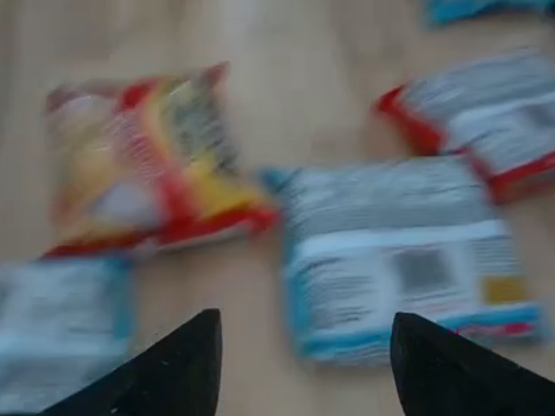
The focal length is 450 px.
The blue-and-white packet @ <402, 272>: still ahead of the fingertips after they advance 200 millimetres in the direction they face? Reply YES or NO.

NO.

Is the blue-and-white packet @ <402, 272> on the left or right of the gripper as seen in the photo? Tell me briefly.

That's right.

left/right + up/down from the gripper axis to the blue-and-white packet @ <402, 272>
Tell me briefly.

Move 53 millimetres right and 28 millimetres down.

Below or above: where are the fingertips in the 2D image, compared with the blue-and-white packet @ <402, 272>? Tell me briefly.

The fingertips appear below the blue-and-white packet @ <402, 272> in the 2D image.

